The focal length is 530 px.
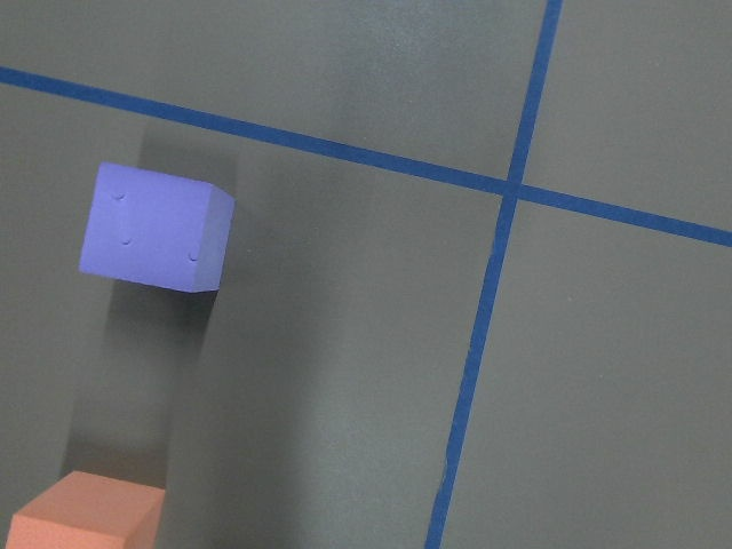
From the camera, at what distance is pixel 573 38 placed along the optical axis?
35.1 cm

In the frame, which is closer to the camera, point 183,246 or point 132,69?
point 183,246

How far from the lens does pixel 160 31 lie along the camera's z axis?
0.342 metres

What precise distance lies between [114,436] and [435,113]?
29.6 centimetres

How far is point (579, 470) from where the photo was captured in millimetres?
352

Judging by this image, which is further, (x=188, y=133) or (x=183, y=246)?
(x=188, y=133)

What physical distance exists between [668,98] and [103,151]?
0.375 m

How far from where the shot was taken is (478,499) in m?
0.350

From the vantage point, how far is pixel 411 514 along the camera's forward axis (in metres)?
0.348

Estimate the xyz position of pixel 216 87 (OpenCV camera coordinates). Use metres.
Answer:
(-0.097, -0.120, 0.343)

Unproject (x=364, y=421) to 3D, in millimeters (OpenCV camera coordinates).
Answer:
(-1, 98, 347)

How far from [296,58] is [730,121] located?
0.963ft

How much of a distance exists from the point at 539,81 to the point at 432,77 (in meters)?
0.071

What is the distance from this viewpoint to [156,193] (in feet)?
0.928

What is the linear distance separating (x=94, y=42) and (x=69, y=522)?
0.290m

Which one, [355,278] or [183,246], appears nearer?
[183,246]

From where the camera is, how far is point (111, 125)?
0.341 m

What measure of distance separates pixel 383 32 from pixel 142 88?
0.161 metres

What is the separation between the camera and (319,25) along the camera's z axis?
34.5 centimetres

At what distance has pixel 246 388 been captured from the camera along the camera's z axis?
1.129ft

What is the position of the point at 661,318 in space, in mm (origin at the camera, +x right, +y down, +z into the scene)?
(198, 31, 353)
